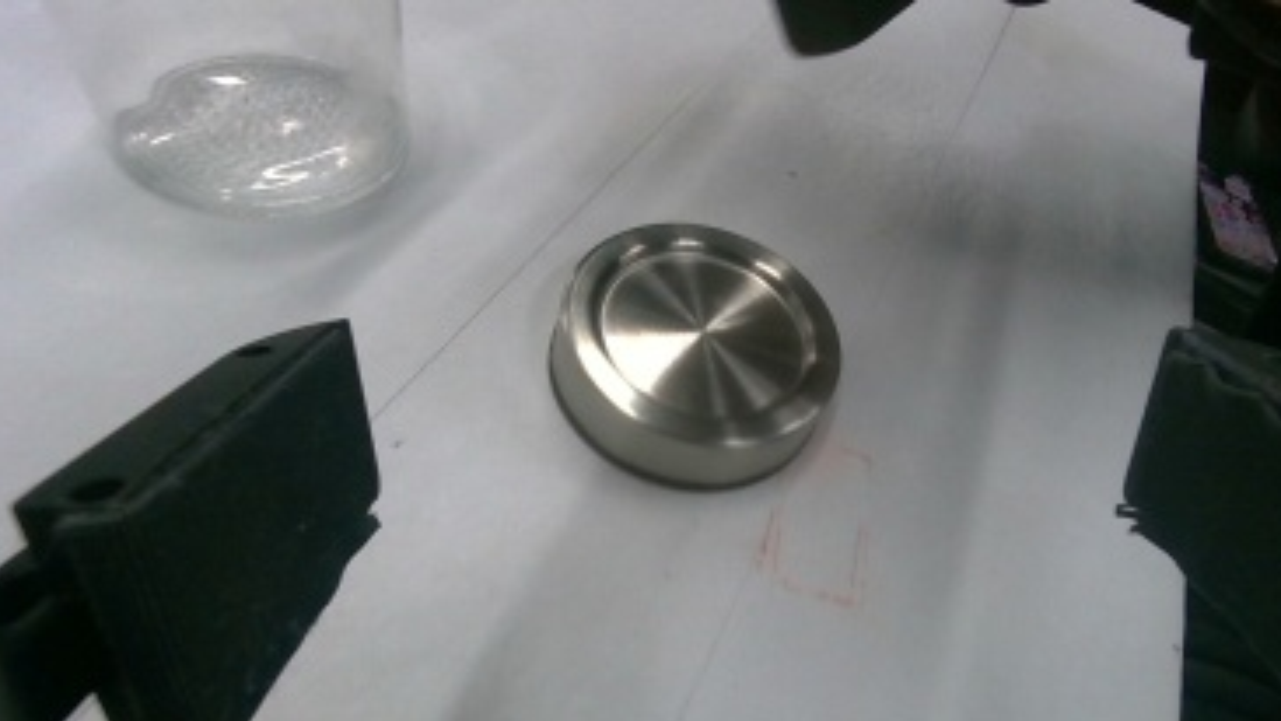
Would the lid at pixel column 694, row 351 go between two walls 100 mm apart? Yes
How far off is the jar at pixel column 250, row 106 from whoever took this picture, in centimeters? Roughly 20.5 cm
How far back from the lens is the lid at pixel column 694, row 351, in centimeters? Roughly 18.6 cm
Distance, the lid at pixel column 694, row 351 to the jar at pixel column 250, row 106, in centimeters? Roughly 14.1 cm
